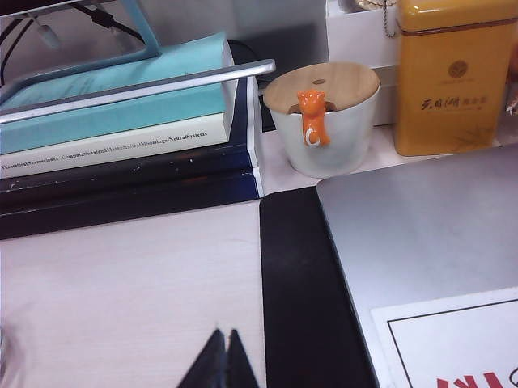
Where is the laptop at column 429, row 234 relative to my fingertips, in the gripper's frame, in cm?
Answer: Using the gripper's own axes, the move from the fingertips to the laptop at column 429, row 234 is 11.7cm right, 7.2cm down and 13.7cm forward.
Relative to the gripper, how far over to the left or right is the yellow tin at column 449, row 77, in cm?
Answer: 15.8cm right to line up with the yellow tin at column 449, row 77.
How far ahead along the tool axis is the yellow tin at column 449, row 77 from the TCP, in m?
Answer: About 0.253m along the axis.
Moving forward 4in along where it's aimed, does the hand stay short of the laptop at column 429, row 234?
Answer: yes
